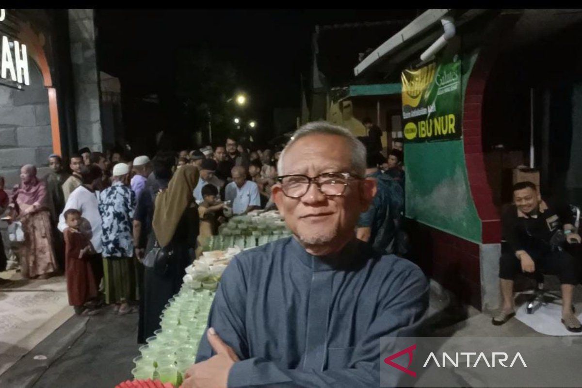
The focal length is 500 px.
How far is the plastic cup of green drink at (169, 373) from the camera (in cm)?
183.8
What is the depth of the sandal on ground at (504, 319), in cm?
428.9
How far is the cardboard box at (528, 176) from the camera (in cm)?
561.3
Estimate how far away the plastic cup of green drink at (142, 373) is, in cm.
187.3
